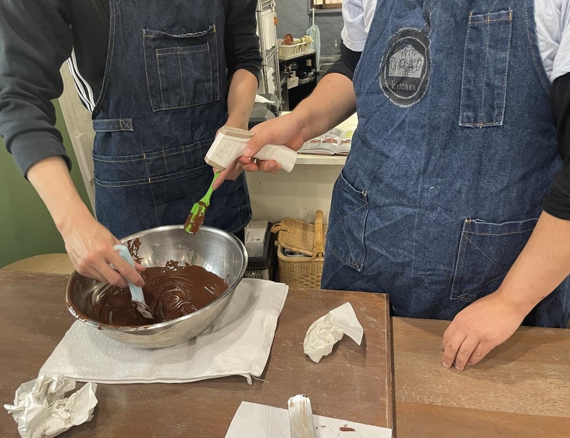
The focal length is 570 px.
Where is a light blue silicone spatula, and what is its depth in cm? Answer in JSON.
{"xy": [134, 288], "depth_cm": 88.2}
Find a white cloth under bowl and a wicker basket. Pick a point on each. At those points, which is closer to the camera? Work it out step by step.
White cloth under bowl: pixel (186, 357), depth: about 85.7 cm
Wicker basket: pixel (303, 246), depth: about 188.1 cm
Compare the depths: 85.7 < 188.1
Closer to the camera: white cloth under bowl
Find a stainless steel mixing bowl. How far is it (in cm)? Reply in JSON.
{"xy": [157, 254], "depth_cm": 102.0}
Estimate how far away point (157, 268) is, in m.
0.992
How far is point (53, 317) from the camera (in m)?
0.962
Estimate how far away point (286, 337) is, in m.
0.898
